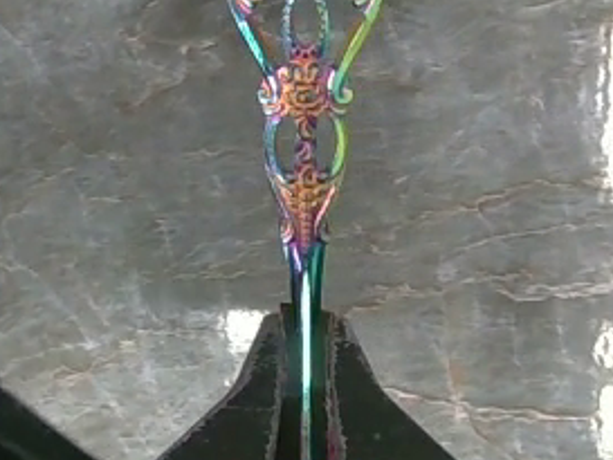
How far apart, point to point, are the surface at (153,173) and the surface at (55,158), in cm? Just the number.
3.3
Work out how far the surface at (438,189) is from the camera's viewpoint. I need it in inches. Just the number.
9.8
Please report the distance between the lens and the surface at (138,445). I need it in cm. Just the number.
30.2
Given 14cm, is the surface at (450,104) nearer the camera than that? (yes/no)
no
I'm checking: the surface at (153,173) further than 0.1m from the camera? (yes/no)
yes
